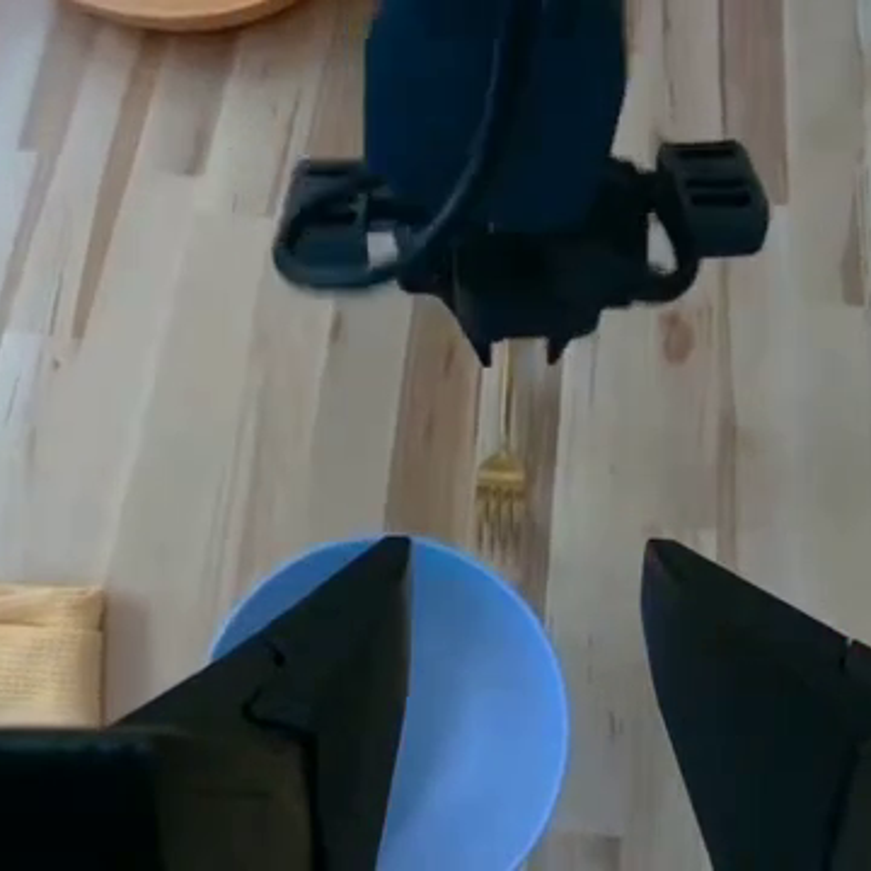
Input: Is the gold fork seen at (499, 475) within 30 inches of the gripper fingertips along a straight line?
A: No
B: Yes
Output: B
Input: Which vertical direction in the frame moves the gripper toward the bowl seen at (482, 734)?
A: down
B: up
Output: A
